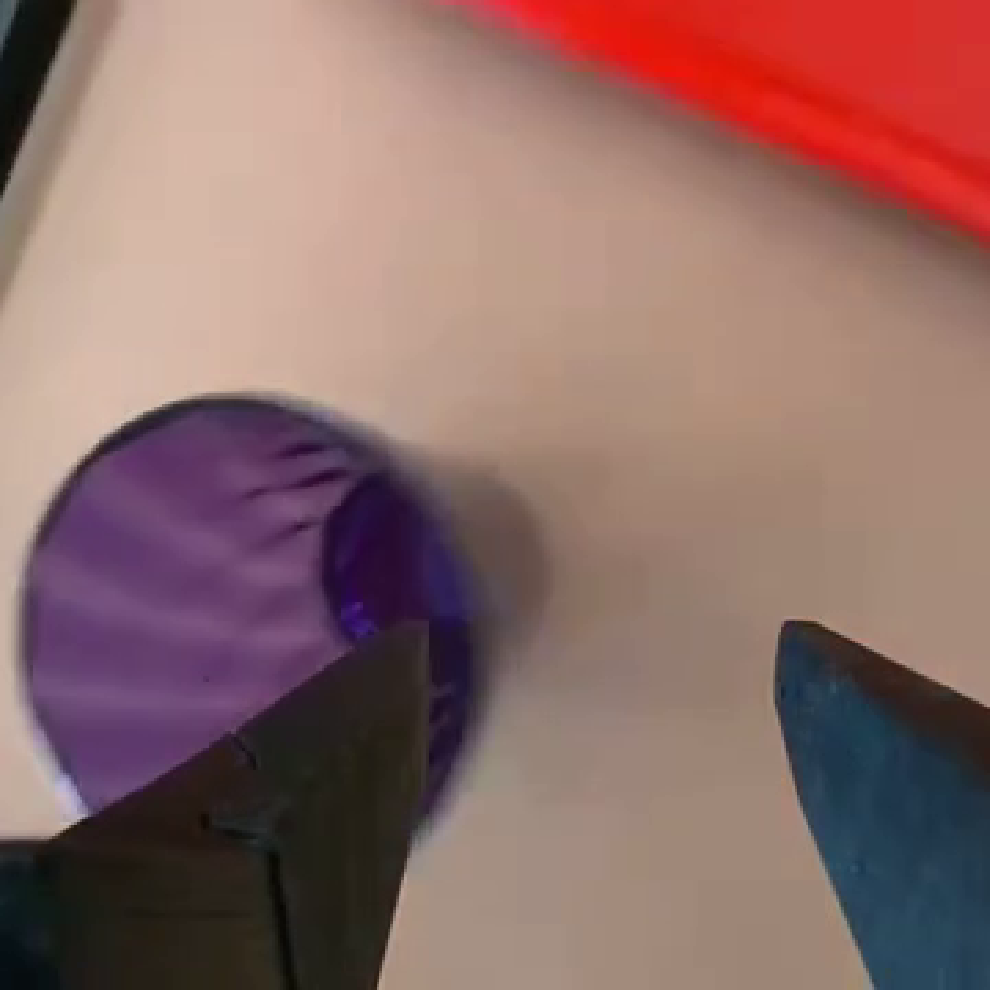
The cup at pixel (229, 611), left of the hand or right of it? The cup at pixel (229, 611)? left.
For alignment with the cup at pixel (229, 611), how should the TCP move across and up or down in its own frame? It's 68 millimeters left and 24 millimeters down in the gripper's frame.
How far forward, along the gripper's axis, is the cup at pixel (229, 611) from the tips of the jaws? The cup at pixel (229, 611) is 60 millimeters ahead.
